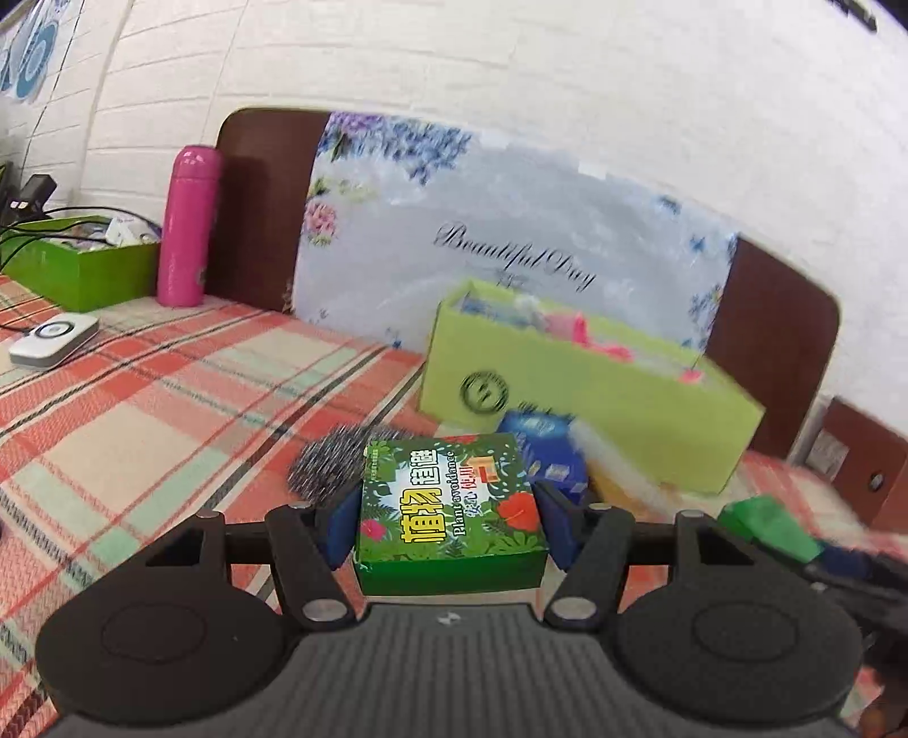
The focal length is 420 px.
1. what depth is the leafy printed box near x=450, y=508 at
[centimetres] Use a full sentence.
The camera sees the leafy printed box near x=450, y=508 at a depth of 13.0 centimetres.
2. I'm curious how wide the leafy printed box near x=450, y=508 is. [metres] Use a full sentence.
Edge to edge, the leafy printed box near x=450, y=508 spans 0.056 metres.
